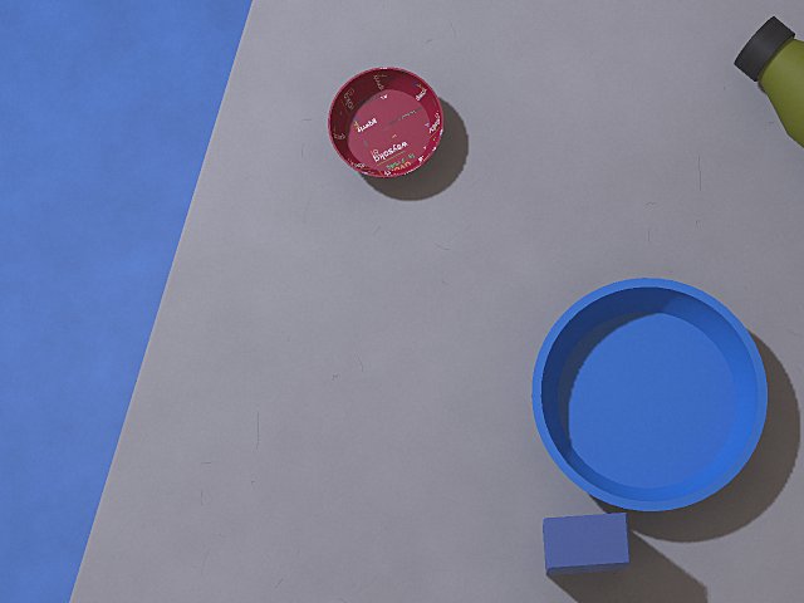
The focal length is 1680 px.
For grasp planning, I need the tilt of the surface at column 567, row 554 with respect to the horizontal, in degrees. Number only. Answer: 0
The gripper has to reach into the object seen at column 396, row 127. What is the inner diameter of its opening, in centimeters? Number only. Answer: 5.4
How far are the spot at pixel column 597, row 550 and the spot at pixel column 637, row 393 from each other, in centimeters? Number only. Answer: 9.3
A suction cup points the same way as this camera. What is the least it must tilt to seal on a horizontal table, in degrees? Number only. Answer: 13
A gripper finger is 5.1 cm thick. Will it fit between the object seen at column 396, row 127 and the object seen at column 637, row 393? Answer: Yes.
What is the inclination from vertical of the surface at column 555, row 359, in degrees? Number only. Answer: 25
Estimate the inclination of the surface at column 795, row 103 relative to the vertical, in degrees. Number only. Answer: 38
